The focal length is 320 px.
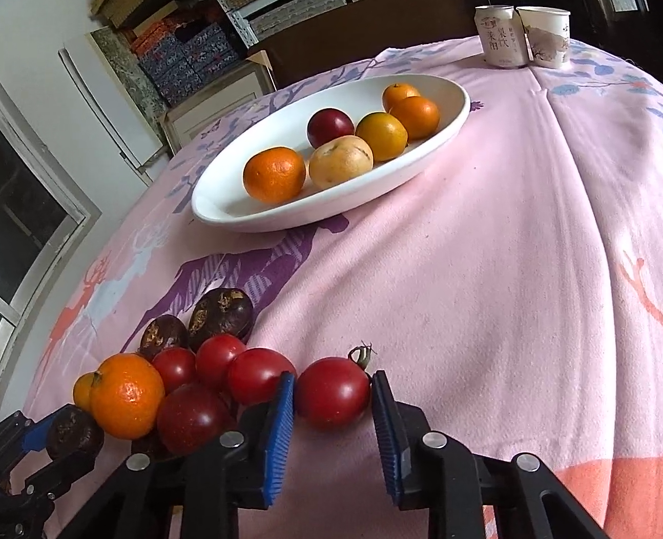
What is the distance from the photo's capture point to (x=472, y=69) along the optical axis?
1.092 ft

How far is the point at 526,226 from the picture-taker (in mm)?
145

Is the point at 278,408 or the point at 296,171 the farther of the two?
the point at 296,171

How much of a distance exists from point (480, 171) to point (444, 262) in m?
0.084

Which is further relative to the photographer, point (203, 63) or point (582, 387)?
point (203, 63)

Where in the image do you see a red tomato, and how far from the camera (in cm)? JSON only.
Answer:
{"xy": [332, 392], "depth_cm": 10.6}

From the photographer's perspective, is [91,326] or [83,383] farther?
[91,326]

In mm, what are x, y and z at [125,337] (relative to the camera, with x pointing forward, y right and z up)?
(241, -190, -58)

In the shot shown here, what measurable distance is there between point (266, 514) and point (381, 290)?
121 mm

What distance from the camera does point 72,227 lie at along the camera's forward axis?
41.45 inches

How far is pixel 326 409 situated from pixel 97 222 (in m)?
1.455

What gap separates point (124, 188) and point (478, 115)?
1496 mm

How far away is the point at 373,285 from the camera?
0.535 ft

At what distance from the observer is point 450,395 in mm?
108

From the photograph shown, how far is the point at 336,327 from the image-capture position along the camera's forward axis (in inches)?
6.11

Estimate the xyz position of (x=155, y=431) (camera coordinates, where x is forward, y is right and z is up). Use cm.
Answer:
(12.8, -9.2, -8.1)

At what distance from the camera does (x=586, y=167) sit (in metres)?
0.150

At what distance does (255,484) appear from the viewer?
2.32 inches
